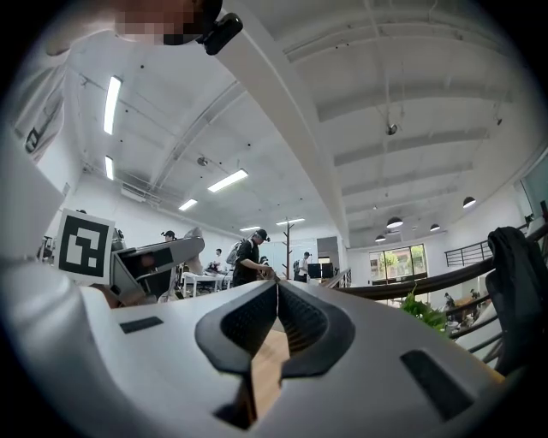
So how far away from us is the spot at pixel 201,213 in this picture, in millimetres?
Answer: 5831 mm
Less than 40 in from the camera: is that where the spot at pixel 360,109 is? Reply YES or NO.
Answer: NO
